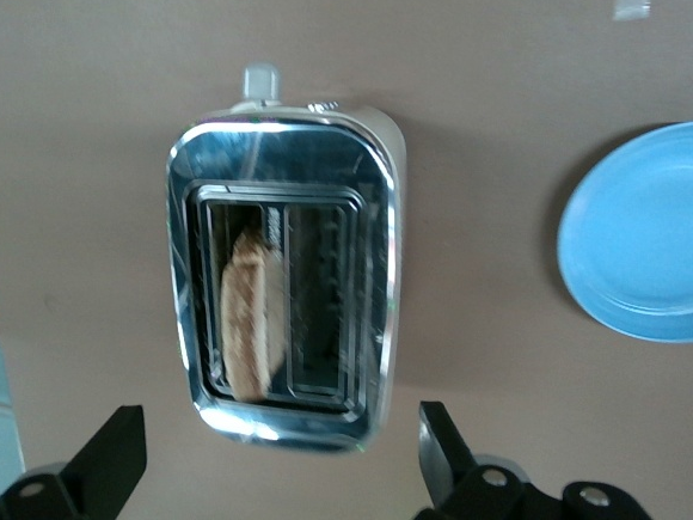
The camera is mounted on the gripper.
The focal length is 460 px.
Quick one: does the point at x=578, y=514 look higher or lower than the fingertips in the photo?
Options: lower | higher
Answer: lower
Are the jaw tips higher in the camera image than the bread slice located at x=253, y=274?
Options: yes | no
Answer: no
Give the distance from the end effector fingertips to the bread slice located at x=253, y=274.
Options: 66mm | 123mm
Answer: 123mm
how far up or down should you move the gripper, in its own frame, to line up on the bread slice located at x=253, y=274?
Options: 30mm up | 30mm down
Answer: 30mm up
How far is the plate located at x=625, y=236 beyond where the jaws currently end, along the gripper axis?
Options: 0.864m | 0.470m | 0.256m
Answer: 0.256m
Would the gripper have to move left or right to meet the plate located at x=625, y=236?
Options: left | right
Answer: right
